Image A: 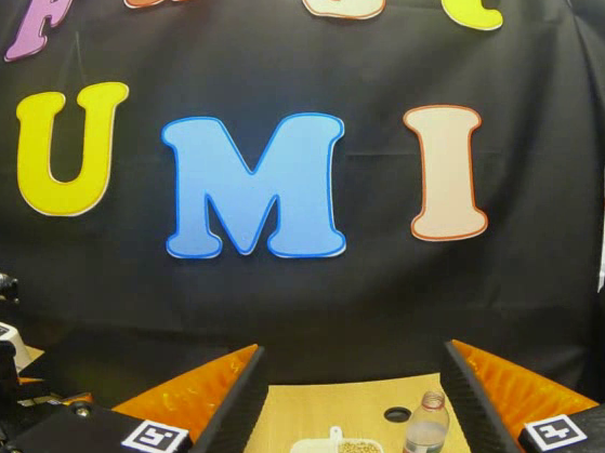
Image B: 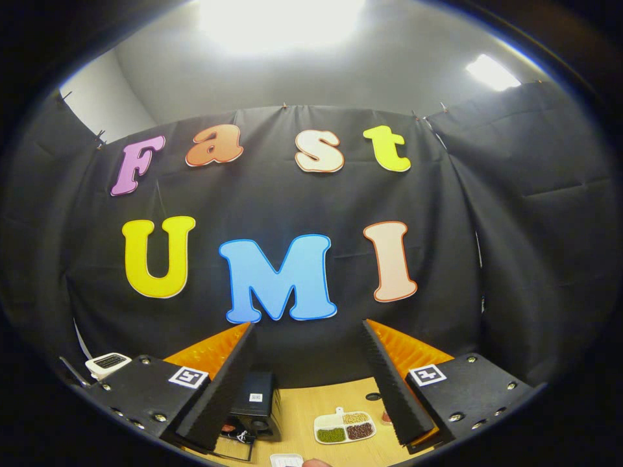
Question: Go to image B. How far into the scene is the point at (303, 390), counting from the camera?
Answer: 527 mm

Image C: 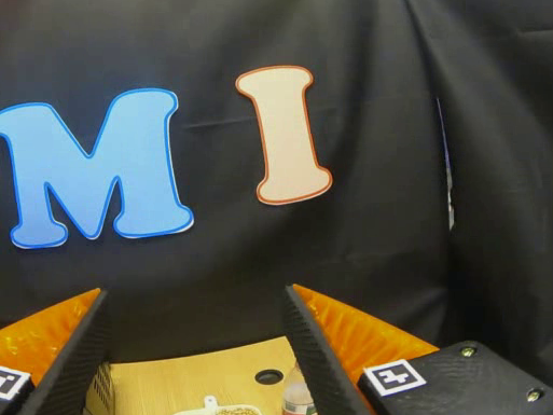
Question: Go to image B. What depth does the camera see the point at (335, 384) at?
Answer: 552 mm

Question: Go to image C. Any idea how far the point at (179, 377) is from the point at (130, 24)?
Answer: 793 mm

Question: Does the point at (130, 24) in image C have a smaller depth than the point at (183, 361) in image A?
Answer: yes

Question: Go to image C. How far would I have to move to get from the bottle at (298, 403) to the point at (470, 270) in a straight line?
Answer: 566 mm

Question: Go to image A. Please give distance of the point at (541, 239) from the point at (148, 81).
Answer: 916 mm

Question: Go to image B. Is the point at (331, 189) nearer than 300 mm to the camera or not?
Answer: no

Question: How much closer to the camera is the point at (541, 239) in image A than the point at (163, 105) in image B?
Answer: 536 mm

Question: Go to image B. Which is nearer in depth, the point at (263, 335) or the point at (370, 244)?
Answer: the point at (263, 335)

